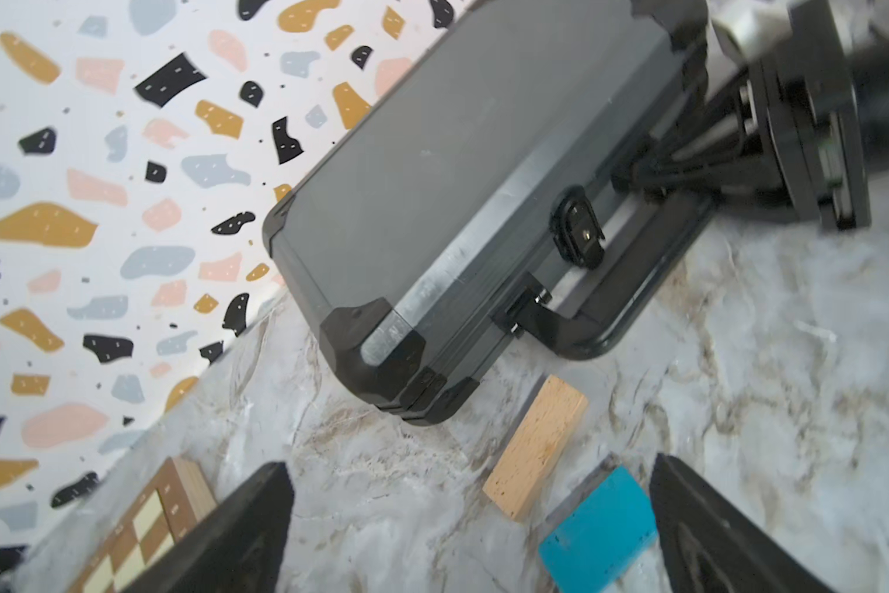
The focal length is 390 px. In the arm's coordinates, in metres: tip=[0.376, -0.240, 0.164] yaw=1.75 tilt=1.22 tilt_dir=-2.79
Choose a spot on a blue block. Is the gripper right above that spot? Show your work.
Blue block: pixel (592, 547)
Where the gripper would land: (593, 548)
Gap right in the image ≈ -0.001 m
Gap up in the image ≈ 0.001 m
Image right, in the arm's axes = (cos(yaw), sin(yaw)) = (cos(1.75), sin(1.75)) = (-0.178, 0.984)
Image up, in the arm's axes = (-sin(yaw), cos(yaw)) = (-0.984, -0.178)
Move = gap right × image right + gap up × image up = -0.001 × (-0.178, 0.984) + 0.001 × (-0.984, -0.178) = (-0.001, -0.001) m
Target = tip + move = (0.376, -0.240) + (-0.001, -0.001) = (0.375, -0.241) m
Length of the move = √((-0.001)² + (-0.001)²) = 0.001 m
Lined up (within 0.02 m)? 0.001 < 0.02, so yes
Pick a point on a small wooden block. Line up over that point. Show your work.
Small wooden block: pixel (553, 416)
Where the gripper would land: (593, 548)
Gap right in the image ≈ -0.010 m
Gap up in the image ≈ 0.061 m
Image right, in the arm's axes = (cos(yaw), sin(yaw)) = (cos(1.75), sin(1.75)) = (-0.178, 0.984)
Image up, in the arm's axes = (-sin(yaw), cos(yaw)) = (-0.984, -0.178)
Move = gap right × image right + gap up × image up = -0.010 × (-0.178, 0.984) + 0.061 × (-0.984, -0.178) = (-0.058, -0.021) m
Target = tip + move = (0.376, -0.240) + (-0.058, -0.021) = (0.318, -0.261) m
Length of the move = √((-0.058)² + (-0.021)²) = 0.062 m
Lined up already (within 0.02 m)? 0.062 ≥ 0.02, so no
